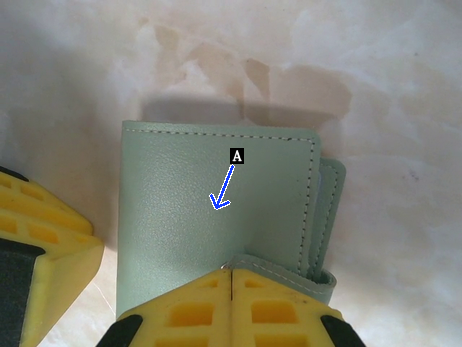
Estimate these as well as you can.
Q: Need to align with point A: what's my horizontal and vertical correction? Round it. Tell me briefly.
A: About 1 cm left and 2 cm up.
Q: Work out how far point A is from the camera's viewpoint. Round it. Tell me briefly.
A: I'd estimate 10 cm.
